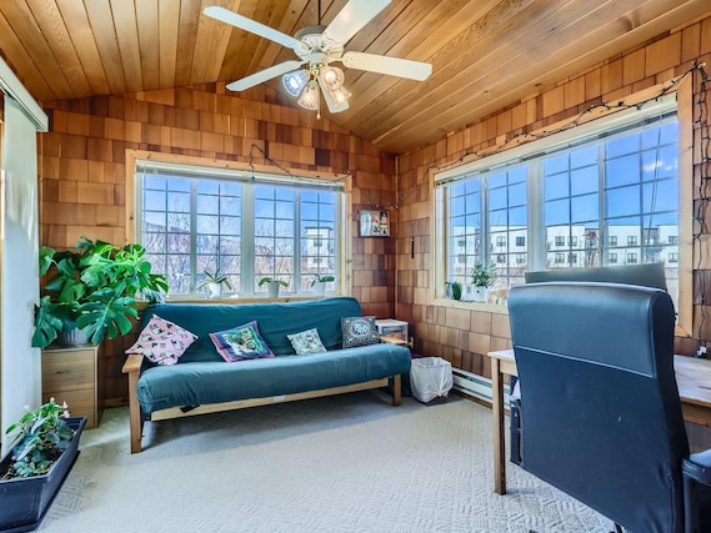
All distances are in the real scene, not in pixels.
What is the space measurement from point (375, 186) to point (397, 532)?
136 inches

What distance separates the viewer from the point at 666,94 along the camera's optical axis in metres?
2.33

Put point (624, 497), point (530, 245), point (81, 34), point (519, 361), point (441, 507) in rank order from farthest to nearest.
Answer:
point (530, 245)
point (81, 34)
point (441, 507)
point (519, 361)
point (624, 497)

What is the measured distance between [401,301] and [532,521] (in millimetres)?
2791

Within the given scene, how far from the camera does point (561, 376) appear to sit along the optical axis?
1.29 m

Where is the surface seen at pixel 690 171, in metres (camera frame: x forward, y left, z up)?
(2.23, -1.84, 0.52)

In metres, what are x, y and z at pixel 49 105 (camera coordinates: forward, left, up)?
(3.12, 2.49, 1.31)

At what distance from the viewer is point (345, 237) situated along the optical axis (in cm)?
431

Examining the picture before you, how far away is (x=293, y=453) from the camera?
98.8 inches

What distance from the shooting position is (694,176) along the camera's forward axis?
2.22 m

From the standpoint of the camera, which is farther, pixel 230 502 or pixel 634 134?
pixel 634 134

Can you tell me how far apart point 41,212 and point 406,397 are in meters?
3.43

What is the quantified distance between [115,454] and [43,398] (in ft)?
2.67

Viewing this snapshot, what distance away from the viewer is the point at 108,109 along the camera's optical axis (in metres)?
3.31

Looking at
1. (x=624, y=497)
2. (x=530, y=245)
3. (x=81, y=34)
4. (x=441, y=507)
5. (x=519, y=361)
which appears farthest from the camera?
(x=530, y=245)

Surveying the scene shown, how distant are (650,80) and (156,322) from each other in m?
3.73

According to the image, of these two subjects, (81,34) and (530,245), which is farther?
(530,245)

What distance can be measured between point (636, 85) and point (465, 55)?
1062 millimetres

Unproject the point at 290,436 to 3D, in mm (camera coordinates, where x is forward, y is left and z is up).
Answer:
(2776, 462, -1201)

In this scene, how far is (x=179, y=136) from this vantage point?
11.7 ft

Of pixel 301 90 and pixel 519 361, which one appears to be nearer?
pixel 519 361

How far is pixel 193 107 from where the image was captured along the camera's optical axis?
11.8 ft

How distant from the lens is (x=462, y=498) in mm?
2040
